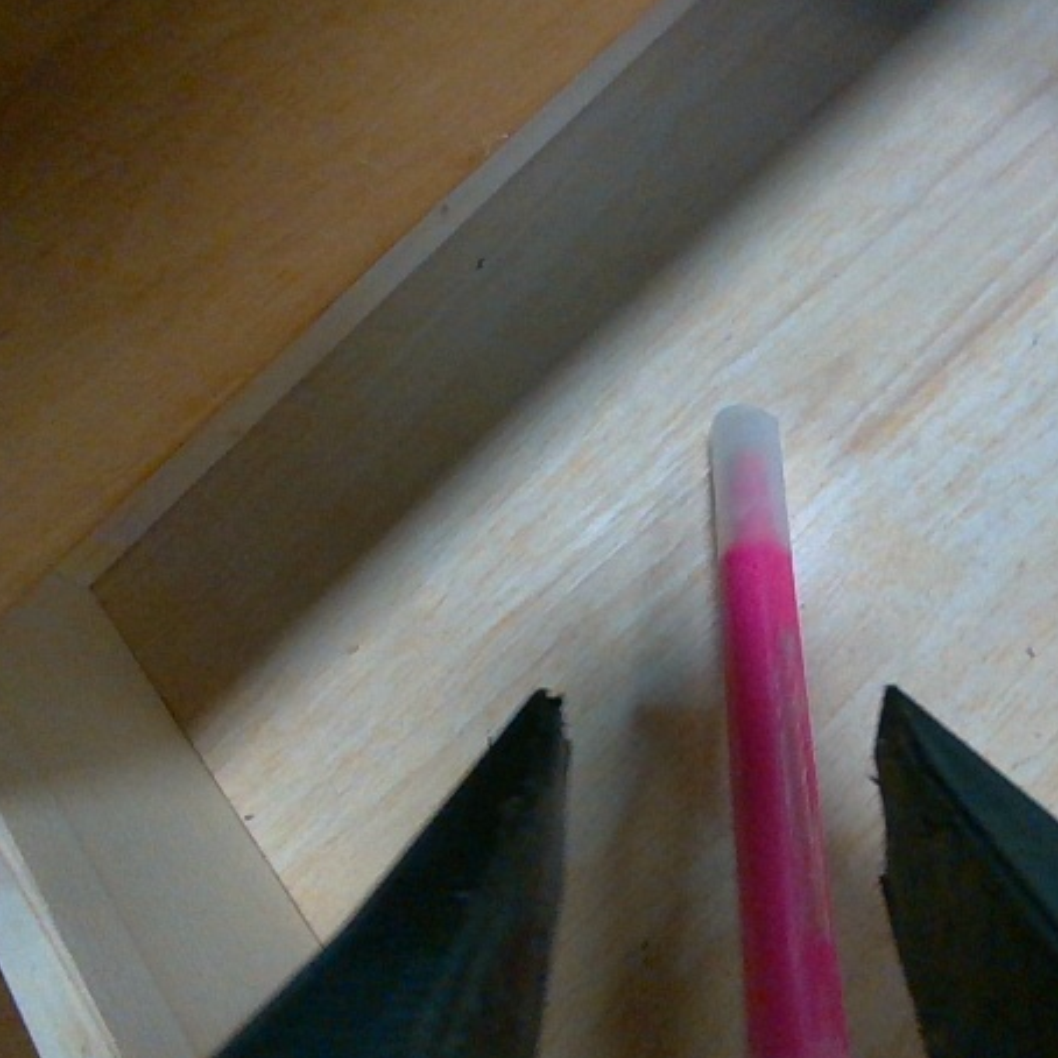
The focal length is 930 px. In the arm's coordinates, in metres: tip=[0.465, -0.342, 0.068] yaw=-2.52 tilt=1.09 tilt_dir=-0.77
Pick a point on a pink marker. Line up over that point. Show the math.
Pink marker: pixel (774, 858)
Where the gripper would land: (792, 870)
Offset right in the image ≈ -0.002 m
Offset up in the image ≈ 0.002 m
Image right, in the arm's axes = (cos(yaw), sin(yaw)) = (cos(-2.52), sin(-2.52)) = (-0.813, -0.582)
Image up, in the arm's axes = (-sin(yaw), cos(yaw)) = (0.582, -0.813)
Move = offset right × image right + offset up × image up = -0.002 × (-0.813, -0.582) + 0.002 × (0.582, -0.813) = (0.003, 0.000) m
Goal = tip + move = (0.465, -0.342) + (0.003, 0.000) = (0.468, -0.342) m
Length of the move = √(0.003² + 0.000²) = 0.003 m
Lined up before the move (within 0.02 m)? 0.003 < 0.02, so yes
